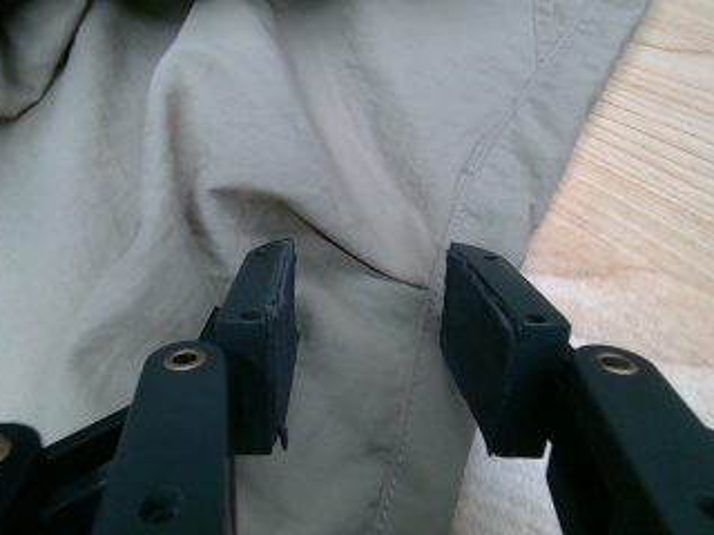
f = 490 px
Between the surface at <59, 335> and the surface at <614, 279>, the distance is one hundred twenty-eight millimetres.
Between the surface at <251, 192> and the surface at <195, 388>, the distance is fifty-five millimetres.
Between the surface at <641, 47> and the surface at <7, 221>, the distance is one hundred ninety-eight millimetres.
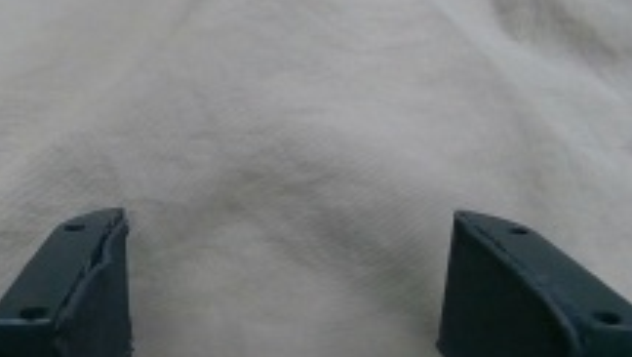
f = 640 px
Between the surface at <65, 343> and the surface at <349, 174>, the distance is seventy-five millimetres.
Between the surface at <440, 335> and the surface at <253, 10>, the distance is ninety-eight millimetres.
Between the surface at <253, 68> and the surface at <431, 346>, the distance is seventy-eight millimetres.
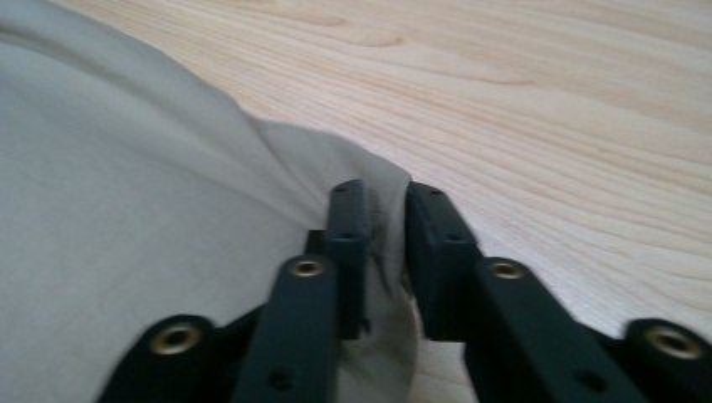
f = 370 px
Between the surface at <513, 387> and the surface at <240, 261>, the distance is eighty-five millimetres.
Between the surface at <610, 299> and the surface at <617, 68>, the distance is one hundred twelve millimetres.
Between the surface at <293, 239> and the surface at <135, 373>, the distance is sixty-eight millimetres.
